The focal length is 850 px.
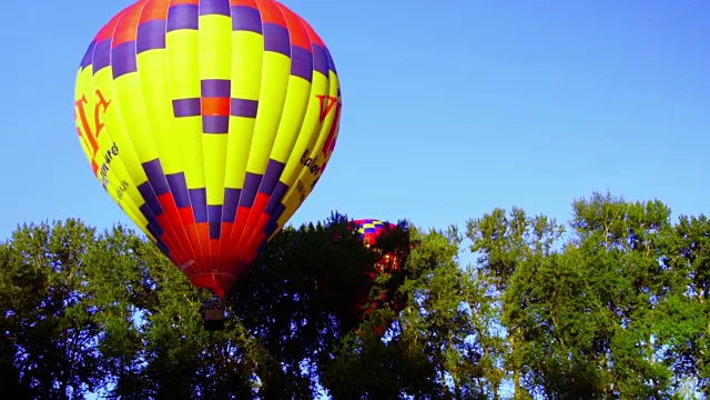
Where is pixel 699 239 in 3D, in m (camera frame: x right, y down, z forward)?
(16.90, 1.93, 41.72)

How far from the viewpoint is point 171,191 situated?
1046 inches

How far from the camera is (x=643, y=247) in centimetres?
4325

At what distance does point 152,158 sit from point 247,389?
15252mm

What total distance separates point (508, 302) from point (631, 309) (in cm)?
585

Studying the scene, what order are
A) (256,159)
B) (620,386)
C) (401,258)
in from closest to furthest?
(256,159)
(620,386)
(401,258)

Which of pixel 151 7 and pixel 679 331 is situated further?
pixel 679 331

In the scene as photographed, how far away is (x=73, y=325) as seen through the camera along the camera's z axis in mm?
40906

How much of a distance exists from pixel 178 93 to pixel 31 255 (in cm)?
2279

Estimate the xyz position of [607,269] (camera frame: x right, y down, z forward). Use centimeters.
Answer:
(1192, 327, 4016)

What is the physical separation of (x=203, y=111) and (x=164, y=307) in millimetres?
16391

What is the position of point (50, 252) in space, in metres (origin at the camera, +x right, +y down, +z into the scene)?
(-16.22, 2.81, 45.31)

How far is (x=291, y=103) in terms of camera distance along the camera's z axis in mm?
27438

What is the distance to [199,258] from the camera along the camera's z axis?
26266 millimetres

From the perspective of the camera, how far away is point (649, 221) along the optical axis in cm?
4388

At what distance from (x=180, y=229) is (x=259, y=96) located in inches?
191

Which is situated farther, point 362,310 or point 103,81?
point 362,310

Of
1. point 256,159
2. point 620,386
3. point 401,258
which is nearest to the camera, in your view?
point 256,159

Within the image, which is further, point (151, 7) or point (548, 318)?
point (548, 318)

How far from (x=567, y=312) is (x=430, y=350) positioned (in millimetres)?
6874

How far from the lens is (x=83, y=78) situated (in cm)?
2850

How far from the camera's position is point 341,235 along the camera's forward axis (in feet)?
144

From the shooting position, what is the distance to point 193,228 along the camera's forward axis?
86.4ft
